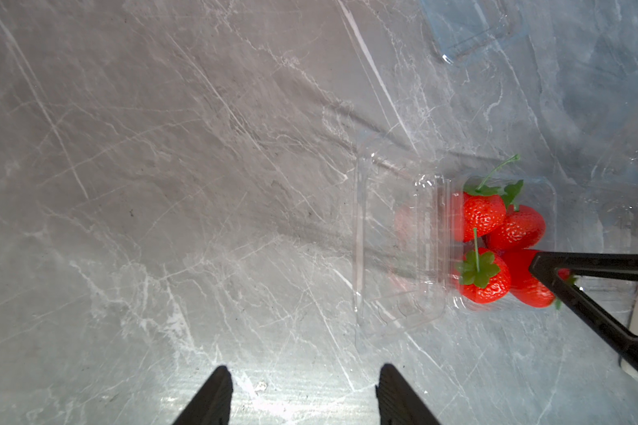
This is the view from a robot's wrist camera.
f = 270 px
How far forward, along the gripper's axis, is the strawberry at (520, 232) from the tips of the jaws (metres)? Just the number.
0.126
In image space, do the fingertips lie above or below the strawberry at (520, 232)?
below
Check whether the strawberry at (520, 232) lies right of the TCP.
yes
